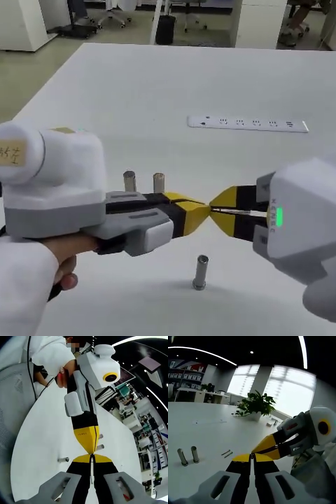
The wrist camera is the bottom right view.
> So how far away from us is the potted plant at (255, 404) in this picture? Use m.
That's 0.87 metres.
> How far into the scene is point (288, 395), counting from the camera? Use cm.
220 centimetres or so.
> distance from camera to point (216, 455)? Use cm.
25 centimetres.
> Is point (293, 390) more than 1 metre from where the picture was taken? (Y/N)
Y.
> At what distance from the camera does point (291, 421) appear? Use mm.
The camera is 127 millimetres from point (291, 421).
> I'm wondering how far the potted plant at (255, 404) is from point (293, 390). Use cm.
Around 200 centimetres.
